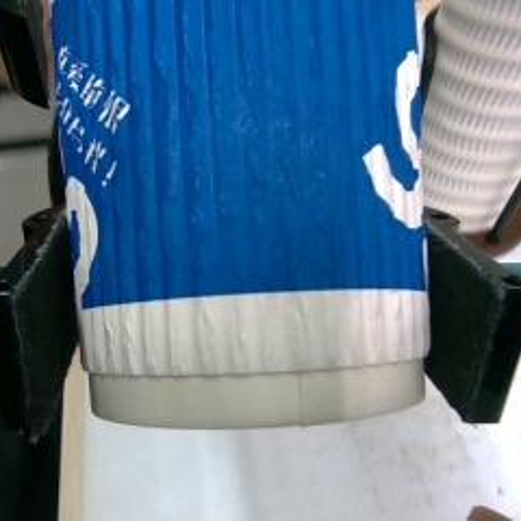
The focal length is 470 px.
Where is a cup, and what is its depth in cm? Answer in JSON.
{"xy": [237, 163], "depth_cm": 7.1}
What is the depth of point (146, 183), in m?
0.073
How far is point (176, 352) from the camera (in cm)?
7.3
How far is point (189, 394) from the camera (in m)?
0.074
